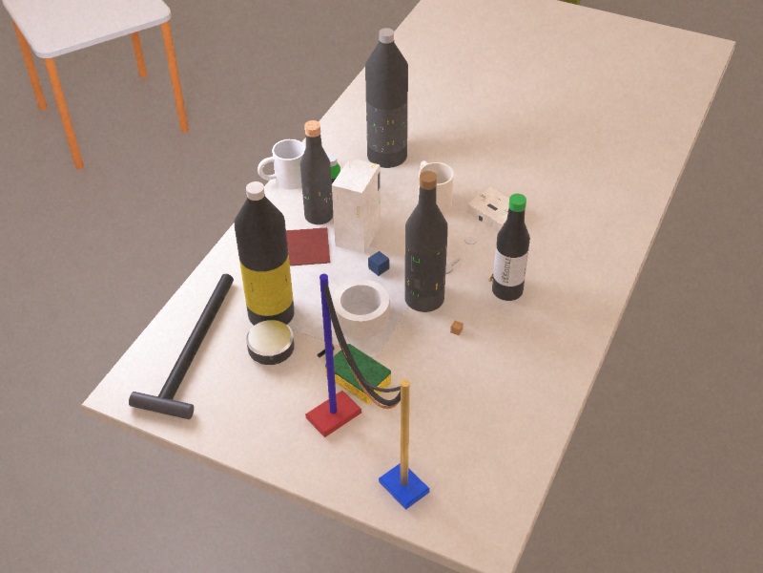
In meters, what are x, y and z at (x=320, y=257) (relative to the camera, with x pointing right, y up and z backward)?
(-0.120, 0.058, -2.037)

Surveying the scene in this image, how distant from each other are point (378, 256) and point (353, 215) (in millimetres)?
94

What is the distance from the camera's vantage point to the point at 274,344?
6.037 feet

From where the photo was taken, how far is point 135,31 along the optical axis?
125.87 inches

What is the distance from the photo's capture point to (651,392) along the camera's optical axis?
9.032 feet

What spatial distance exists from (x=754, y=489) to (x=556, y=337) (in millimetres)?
978

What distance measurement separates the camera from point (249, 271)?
180.5cm

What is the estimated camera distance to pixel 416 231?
180.1 centimetres

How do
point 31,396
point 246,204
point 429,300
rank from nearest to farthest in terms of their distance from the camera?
1. point 246,204
2. point 429,300
3. point 31,396

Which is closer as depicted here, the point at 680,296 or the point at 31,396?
the point at 31,396

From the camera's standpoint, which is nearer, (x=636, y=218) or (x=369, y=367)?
(x=369, y=367)

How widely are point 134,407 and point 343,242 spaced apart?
531mm

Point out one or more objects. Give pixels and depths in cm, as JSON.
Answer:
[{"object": "bottle", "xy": [511, 252], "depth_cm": 186.3}, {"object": "mug", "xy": [285, 164], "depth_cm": 213.5}]

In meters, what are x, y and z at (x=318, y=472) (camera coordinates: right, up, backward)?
(-0.105, -0.306, -1.694)

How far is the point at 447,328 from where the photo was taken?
1910 mm

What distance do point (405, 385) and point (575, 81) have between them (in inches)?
48.58

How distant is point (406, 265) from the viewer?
74.02 inches

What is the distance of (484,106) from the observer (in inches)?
93.67
